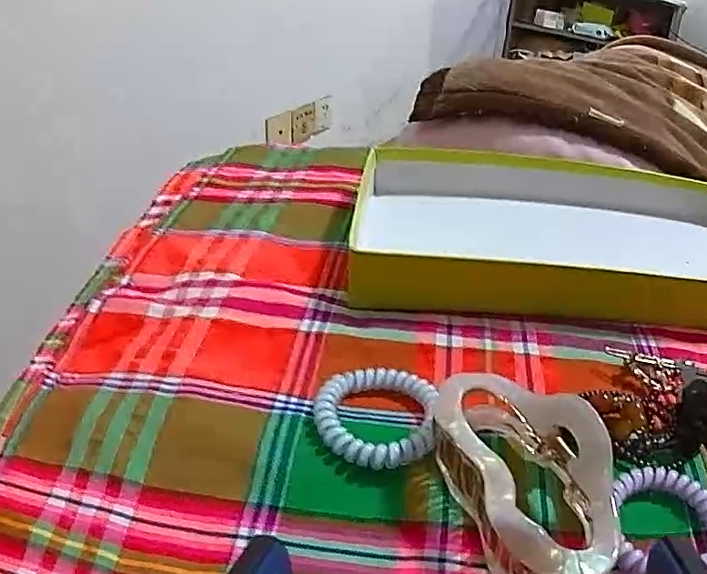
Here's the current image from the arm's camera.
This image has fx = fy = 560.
Give me the range from the camera to the spot at [72, 232].
Somewhere near 887 mm.
Estimate the real-world distance between the spot at [72, 232] and the spot at [169, 10].
approx 422 mm
Depth to the spot at [188, 207], please.
Somewhere near 384 mm.
What's the distance from my viewpoint to the spot at [499, 431]?
Around 203 mm.
